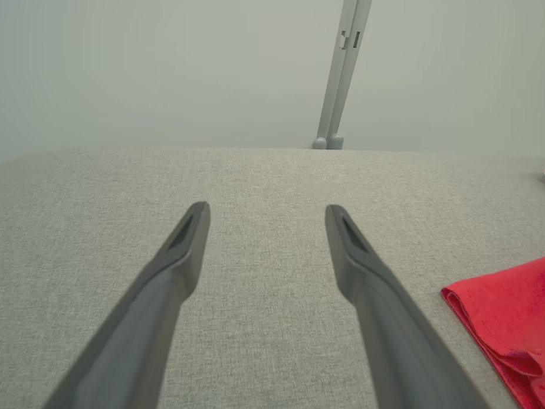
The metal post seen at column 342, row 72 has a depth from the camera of 68 centimetres.
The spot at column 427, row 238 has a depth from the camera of 30 centimetres.
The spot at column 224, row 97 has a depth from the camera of 67 centimetres.
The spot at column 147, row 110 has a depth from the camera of 64 centimetres.
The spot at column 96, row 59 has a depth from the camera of 56 centimetres.
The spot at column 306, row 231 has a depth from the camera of 29 centimetres.
